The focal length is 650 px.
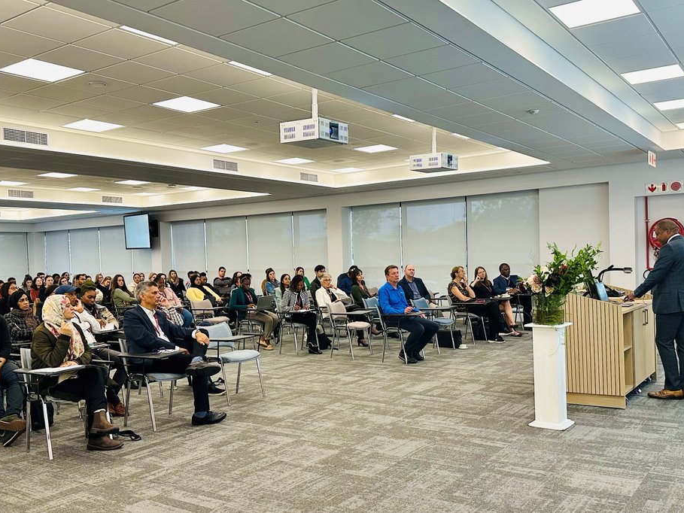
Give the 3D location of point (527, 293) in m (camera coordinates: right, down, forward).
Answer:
(3.25, 0.65, 11.48)

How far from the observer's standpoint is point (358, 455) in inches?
194

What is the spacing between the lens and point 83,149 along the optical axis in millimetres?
10037

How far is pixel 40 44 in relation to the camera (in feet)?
19.5

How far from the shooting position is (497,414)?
6.07 m

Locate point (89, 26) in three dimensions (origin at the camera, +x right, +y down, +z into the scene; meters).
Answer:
(-2.19, -2.00, 5.58)

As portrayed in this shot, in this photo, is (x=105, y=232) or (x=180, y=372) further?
(x=105, y=232)

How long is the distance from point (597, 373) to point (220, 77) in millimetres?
5013

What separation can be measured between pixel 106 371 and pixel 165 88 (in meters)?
3.46

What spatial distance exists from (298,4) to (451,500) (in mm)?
3327

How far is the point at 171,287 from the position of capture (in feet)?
49.6

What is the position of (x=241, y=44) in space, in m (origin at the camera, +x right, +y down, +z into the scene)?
(-0.79, -1.65, 5.03)

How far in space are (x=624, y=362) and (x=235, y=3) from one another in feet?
15.6

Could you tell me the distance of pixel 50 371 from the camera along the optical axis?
4926 millimetres

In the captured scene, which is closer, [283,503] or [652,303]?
[283,503]

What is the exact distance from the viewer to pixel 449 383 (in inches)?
300

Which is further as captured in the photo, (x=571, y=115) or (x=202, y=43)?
(x=571, y=115)

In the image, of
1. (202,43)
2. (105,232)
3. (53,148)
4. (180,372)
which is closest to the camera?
(202,43)

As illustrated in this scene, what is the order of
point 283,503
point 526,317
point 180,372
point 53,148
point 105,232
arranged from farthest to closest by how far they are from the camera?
point 105,232, point 526,317, point 53,148, point 180,372, point 283,503

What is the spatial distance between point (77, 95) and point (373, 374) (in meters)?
5.03

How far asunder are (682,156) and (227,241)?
1256cm

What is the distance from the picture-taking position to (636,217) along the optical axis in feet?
41.5

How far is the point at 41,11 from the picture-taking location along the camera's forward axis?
522cm
